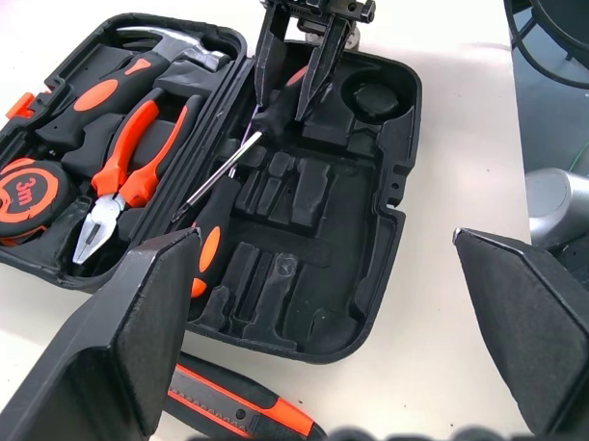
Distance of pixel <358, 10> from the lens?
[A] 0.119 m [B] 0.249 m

[B]

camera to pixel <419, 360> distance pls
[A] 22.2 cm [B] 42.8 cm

[A]

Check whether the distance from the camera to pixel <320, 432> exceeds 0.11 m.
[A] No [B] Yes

[B]

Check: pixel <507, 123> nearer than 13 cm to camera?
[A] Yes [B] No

[B]

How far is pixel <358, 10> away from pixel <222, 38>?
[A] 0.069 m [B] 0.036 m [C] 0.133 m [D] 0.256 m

[C]

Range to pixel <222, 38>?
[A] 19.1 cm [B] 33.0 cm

[B]

